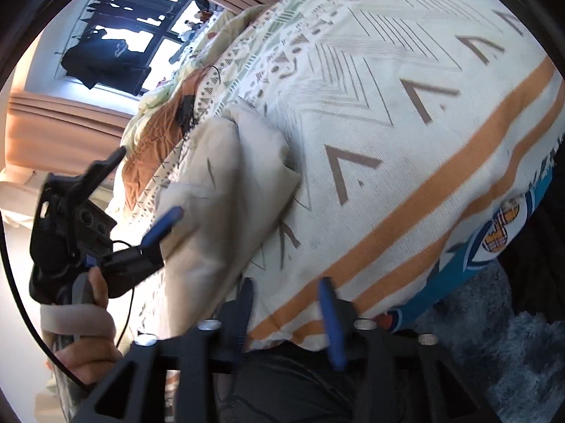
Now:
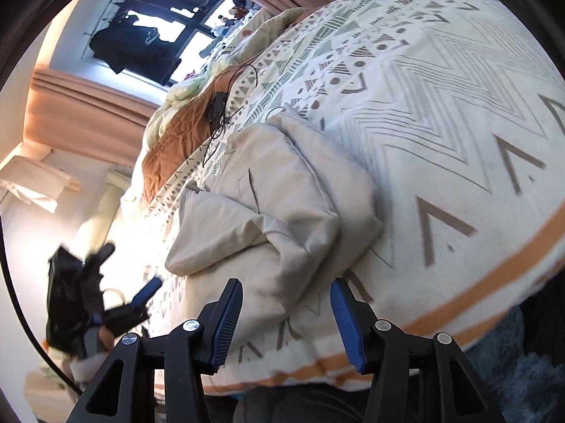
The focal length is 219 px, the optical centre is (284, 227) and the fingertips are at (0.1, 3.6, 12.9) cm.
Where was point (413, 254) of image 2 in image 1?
[328, 195]
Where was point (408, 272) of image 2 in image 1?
[325, 212]
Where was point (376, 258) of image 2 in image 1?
[299, 206]
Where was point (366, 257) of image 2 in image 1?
[291, 207]
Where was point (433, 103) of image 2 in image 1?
[345, 67]
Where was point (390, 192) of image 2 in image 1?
[303, 147]
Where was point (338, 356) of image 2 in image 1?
[286, 307]
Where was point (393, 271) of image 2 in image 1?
[312, 213]
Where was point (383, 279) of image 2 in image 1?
[305, 223]
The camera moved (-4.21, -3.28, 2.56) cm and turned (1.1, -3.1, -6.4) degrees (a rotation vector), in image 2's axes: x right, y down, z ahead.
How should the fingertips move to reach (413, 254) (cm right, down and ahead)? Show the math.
Same point in image 1: (328, 195)
Lens distortion: too large to triangulate
Depth by eye ~ 12.1 cm
Right of the camera ~ 8.2 cm
Down from the camera ~ 1.7 cm
Offset = (right, down, depth) - fingertips = (8.2, 1.7, 12.1) - (0.1, 3.6, 12.9) = (8.1, -1.9, -0.8) cm
Between the fingers? no
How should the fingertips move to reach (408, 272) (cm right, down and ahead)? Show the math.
Same point in image 1: (325, 212)
Lens distortion: too large to triangulate
Depth by eye ~ 12.2 cm
Right of the camera ~ 7.9 cm
Down from the camera ~ 2.9 cm
Offset = (right, down, depth) - fingertips = (7.9, 2.9, 12.2) - (0.1, 3.6, 12.9) = (7.8, -0.7, -0.7) cm
Between the fingers? no
